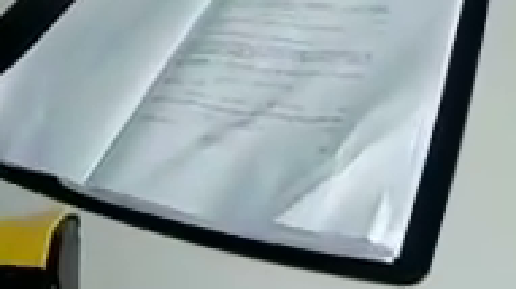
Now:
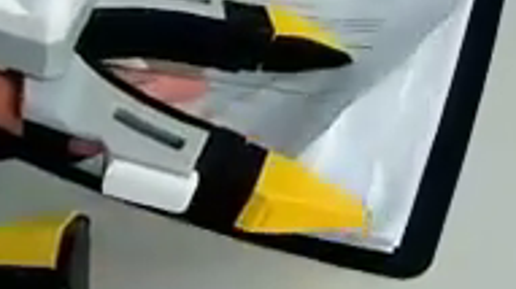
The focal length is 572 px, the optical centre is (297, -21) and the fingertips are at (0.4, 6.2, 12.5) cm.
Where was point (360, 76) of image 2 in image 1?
[351, 104]
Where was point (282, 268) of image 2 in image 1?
[277, 276]
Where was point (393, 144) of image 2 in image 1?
[385, 165]
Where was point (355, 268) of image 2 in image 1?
[352, 277]
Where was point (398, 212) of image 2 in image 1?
[396, 224]
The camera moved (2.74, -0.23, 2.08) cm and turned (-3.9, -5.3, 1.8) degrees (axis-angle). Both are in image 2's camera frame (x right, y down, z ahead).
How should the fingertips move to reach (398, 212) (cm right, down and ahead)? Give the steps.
Same point in image 1: (396, 224)
Lens distortion: large, but it has little effect on this depth
Corrected for the turn = (396, 224) rotated by (3.9, 5.3, -1.8) degrees = (455, 180)
Disparity in x = 455 - 398 = 57 px
Pixels from centre = 455 - 297 = 158 px
Depth = (focal length * move right - pixels from centre * move ahead) / disparity = (572 * 2.74 - 158 * 2.08) / 57 = (1567.28 - 328.64) / 57 = 1238.64 / 57 = 21.7 cm
Right of the camera: about 4.1 cm
Down from the camera: about 9.5 cm
Offset = (right, down, depth) - fingertips = (4.1, 9.5, 21.7) - (0.4, 6.2, 12.5) = (3.7, 3.3, 9.2) cm
Between the fingers? no
